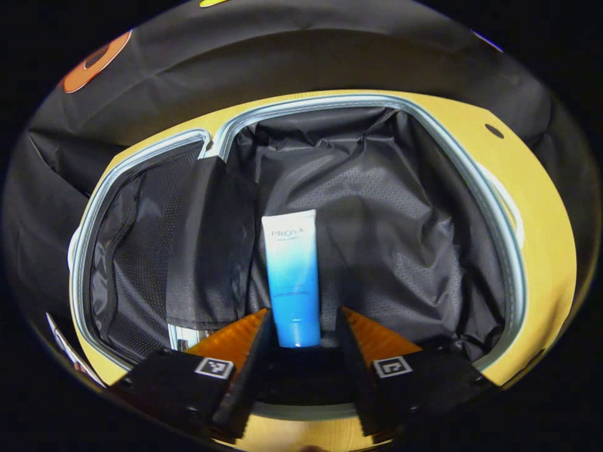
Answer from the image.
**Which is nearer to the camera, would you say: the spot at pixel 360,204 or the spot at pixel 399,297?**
The spot at pixel 399,297.

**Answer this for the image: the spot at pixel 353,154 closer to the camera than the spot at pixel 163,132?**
Yes.

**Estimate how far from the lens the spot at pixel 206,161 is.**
0.15 m.

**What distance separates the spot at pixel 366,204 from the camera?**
0.18 m.

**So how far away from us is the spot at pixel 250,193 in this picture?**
0.19 m.

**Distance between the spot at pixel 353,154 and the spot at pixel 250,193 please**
0.12 m.

